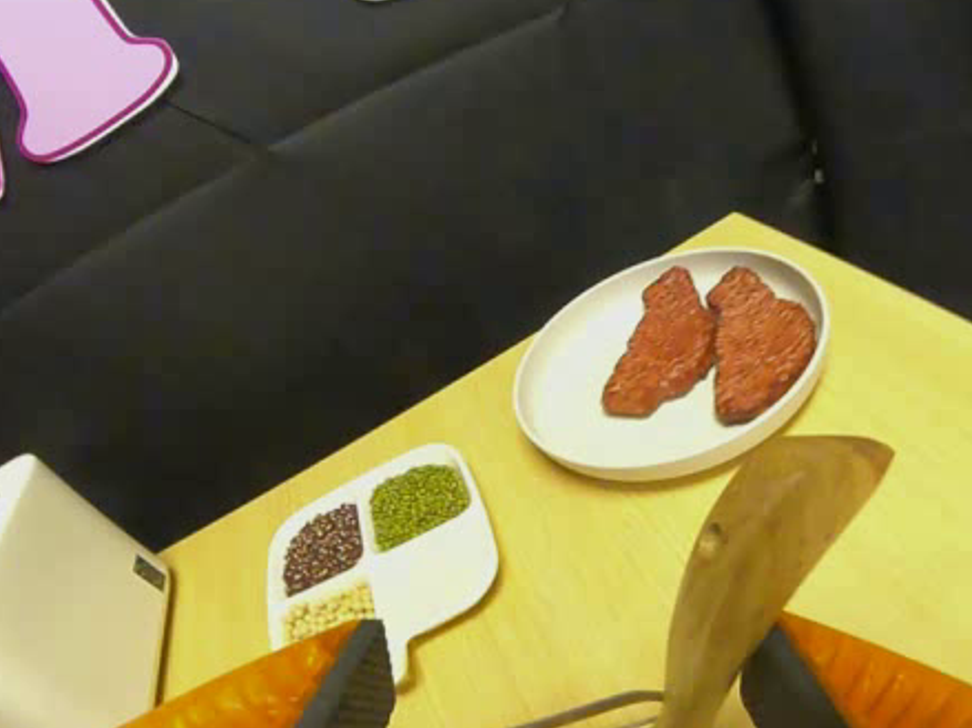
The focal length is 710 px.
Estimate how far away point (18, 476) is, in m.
0.368
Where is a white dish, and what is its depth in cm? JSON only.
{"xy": [674, 443], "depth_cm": 39.3}
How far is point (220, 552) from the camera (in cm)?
48.5
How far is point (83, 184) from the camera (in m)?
0.484
